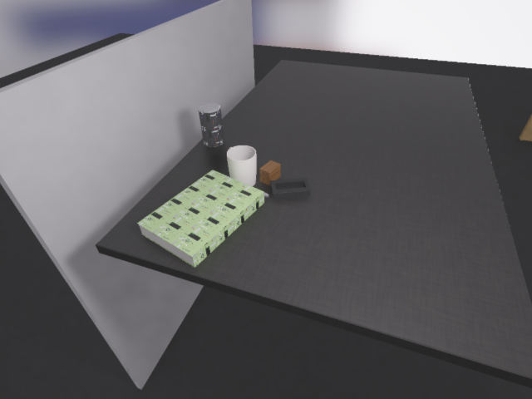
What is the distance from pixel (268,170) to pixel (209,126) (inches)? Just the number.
10.2
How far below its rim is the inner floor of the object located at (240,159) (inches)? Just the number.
3.5
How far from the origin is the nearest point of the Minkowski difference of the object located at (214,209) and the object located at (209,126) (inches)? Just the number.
6.8
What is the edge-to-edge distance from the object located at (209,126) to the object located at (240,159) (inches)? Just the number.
5.1
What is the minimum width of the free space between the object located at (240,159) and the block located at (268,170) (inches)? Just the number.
0.3
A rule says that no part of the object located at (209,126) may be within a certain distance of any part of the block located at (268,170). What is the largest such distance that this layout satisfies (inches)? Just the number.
8.5
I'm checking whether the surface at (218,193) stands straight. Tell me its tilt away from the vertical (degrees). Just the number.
90
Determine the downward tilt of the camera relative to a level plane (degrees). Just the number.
40
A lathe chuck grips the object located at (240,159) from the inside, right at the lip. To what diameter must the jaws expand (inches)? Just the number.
2.8
